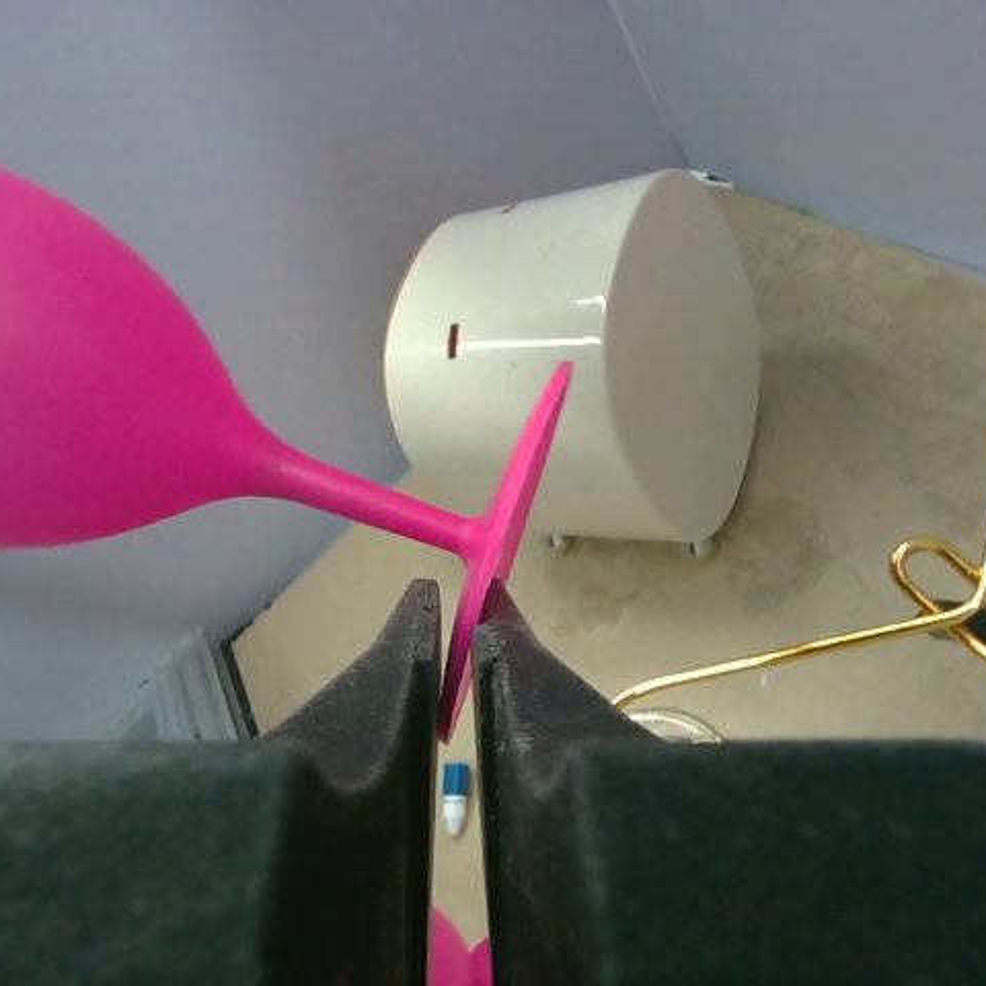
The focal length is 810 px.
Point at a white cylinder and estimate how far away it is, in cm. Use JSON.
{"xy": [619, 278], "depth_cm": 44.4}
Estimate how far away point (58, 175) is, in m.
0.615
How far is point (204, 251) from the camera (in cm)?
69.2
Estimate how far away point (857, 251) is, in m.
0.669
